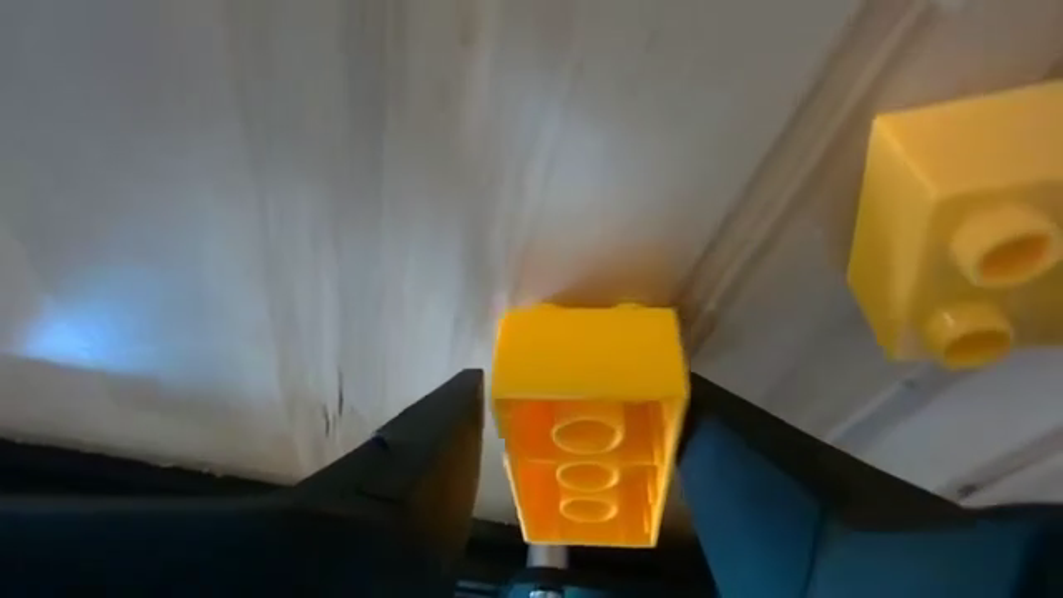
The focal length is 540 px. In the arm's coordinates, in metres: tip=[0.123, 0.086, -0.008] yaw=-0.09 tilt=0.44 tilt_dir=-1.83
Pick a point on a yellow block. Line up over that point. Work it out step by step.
Yellow block: at (585, 359)
Going straight down, the gripper lands at: (585, 397)
Gap right in the image ≈ -0.001 m
Gap up in the image ≈ 0.019 m
Image right, in the arm's axes = (cos(yaw), sin(yaw)) = (cos(-0.09), sin(-0.09)) = (0.996, -0.090)
Image up, in the arm's axes = (-sin(yaw), cos(yaw)) = (0.090, 0.996)
Move = gap right × image right + gap up × image up = -0.001 × (0.996, -0.090) + 0.019 × (0.090, 0.996) = (0.001, 0.019) m
Target = tip + move = (0.123, 0.086) + (0.001, 0.019) = (0.124, 0.105) m
Length of the move = √(0.001² + 0.019²) = 0.019 m
Already lined up (within 0.02 m)? 0.019 < 0.02, so yes
